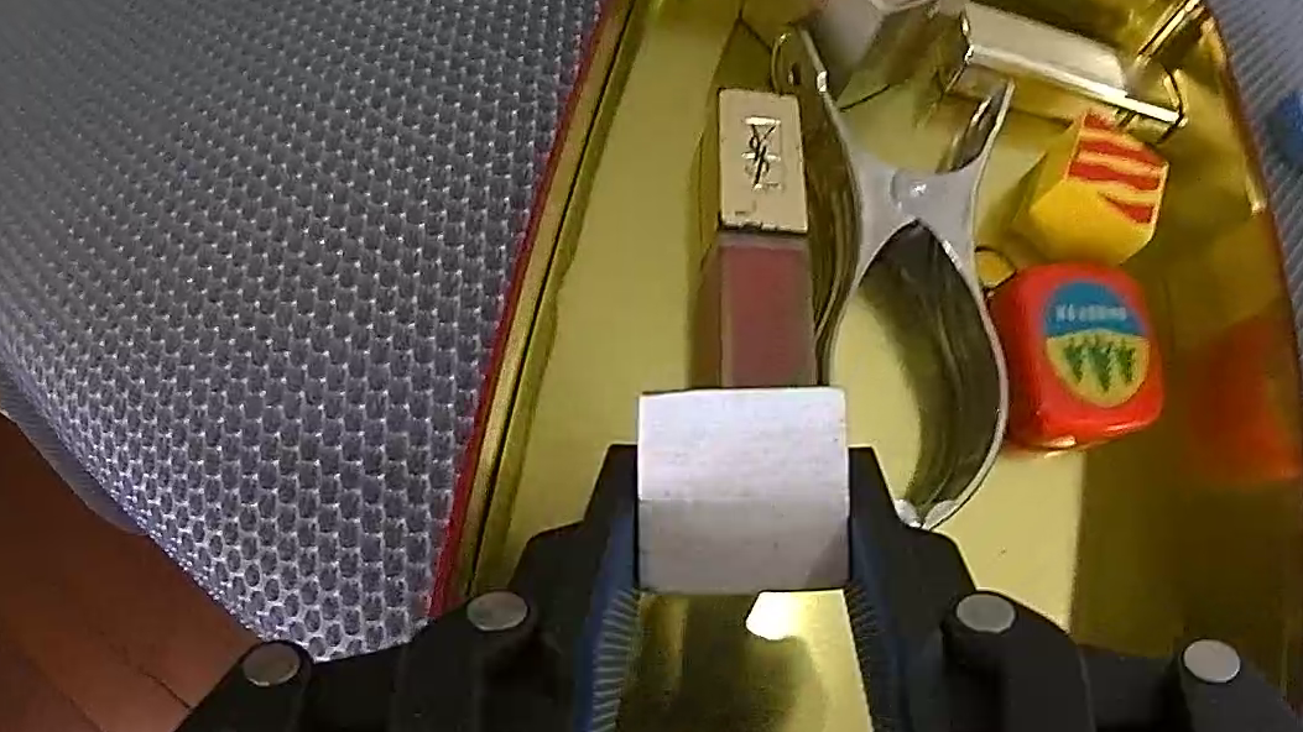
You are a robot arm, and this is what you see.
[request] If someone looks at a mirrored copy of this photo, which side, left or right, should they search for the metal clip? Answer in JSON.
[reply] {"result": "left"}
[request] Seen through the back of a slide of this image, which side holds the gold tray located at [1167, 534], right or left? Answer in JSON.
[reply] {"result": "left"}
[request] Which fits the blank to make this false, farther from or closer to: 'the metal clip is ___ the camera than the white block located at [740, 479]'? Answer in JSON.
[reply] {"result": "closer to"}
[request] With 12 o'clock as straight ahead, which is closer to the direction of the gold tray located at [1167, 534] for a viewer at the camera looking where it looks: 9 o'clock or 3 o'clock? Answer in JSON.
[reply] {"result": "3 o'clock"}
